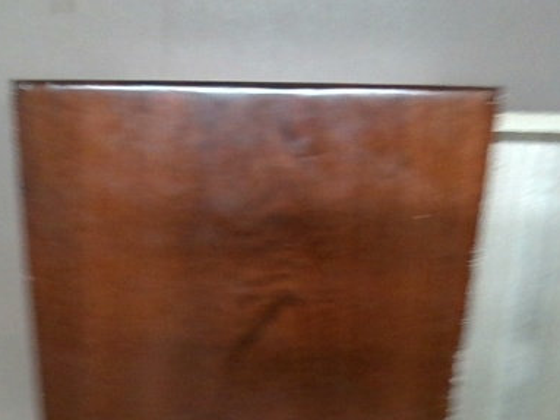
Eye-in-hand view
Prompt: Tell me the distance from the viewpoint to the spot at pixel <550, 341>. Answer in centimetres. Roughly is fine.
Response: ~43cm

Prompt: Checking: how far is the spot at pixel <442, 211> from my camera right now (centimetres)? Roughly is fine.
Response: ~31cm

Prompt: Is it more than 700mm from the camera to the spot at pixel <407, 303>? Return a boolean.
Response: false

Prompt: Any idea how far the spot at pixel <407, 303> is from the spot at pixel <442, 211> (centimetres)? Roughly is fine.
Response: ~5cm

